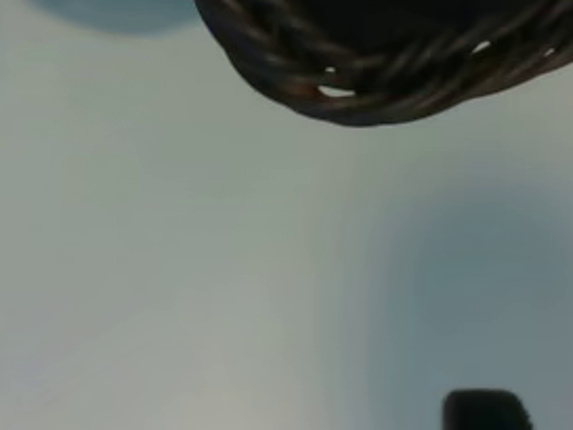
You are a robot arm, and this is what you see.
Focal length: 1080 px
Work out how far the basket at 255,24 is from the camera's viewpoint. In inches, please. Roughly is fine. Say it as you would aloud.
Nine inches

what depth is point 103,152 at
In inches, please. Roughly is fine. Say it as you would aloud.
Twelve inches

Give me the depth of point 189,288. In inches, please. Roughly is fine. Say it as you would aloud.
Twelve inches

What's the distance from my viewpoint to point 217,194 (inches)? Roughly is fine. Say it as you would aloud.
Twelve inches

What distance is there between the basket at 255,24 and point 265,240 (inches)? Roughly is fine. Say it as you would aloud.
Four inches

